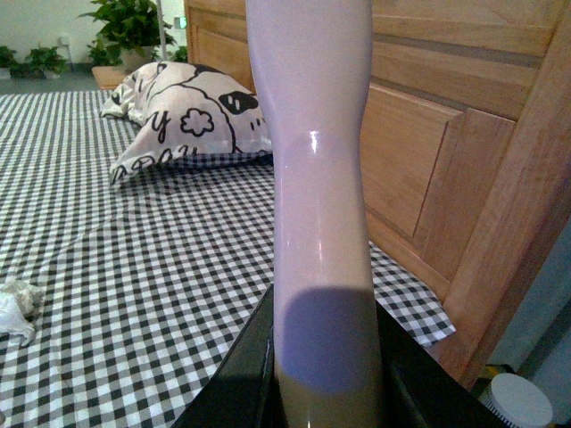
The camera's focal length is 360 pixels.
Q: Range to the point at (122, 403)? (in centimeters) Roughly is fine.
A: ~34 centimeters
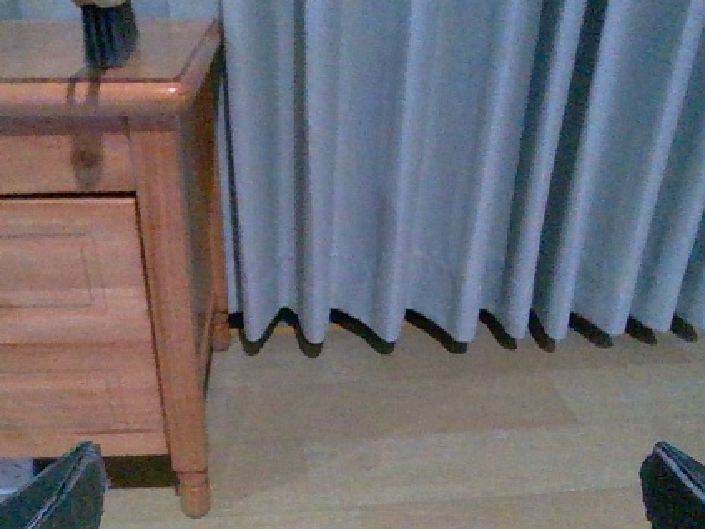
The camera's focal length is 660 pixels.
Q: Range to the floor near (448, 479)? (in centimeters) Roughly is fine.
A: ~87 centimeters
